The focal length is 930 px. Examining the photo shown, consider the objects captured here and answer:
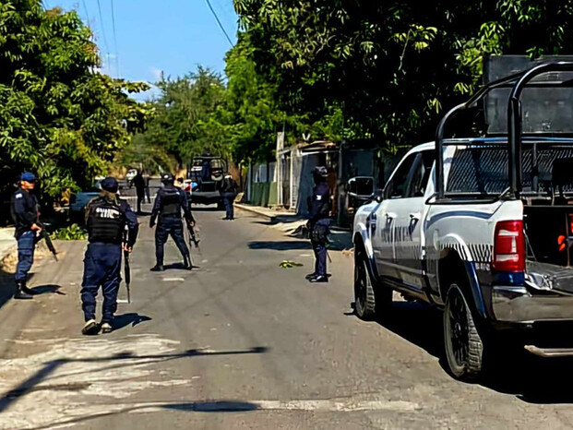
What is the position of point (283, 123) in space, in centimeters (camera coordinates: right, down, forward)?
(-13, -434, 4384)

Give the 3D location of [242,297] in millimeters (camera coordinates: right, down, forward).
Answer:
(-676, 1260, 14164)

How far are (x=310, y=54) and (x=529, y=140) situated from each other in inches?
410

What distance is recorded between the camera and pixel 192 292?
14.7 m

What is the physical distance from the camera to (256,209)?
4612 cm

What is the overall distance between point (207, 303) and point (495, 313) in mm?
6814

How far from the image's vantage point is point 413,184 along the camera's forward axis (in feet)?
33.3

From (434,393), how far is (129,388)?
8.57ft

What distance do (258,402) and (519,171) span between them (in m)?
2.86

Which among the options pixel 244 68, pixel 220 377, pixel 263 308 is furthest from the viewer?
pixel 244 68

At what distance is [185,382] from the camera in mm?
8289

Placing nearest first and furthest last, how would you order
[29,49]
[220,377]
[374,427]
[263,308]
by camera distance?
[374,427]
[220,377]
[263,308]
[29,49]

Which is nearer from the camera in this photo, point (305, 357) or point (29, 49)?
point (305, 357)

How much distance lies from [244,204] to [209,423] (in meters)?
47.7

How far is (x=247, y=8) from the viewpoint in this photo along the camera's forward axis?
18687mm

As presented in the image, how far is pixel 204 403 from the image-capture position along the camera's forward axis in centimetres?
750

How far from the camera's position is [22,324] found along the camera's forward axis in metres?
11.8

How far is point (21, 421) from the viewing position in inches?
276

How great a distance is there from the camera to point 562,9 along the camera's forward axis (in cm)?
1395

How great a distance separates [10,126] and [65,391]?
61.7ft

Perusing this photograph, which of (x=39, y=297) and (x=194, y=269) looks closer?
(x=39, y=297)

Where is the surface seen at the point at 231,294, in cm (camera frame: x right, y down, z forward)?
(-87, 125, 1451)

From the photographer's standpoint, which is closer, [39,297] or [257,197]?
[39,297]
